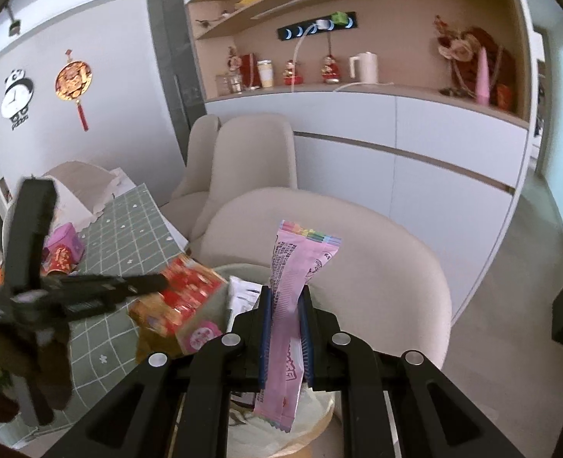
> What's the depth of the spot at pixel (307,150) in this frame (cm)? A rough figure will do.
About 98 centimeters
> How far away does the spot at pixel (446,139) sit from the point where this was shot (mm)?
About 535 millimeters
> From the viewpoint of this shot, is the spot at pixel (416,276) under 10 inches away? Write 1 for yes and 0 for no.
1
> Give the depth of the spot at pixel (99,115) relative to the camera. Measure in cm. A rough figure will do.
About 150 centimeters
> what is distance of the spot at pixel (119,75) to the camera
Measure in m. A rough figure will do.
About 1.46 meters
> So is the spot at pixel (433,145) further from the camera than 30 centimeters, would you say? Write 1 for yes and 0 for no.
1
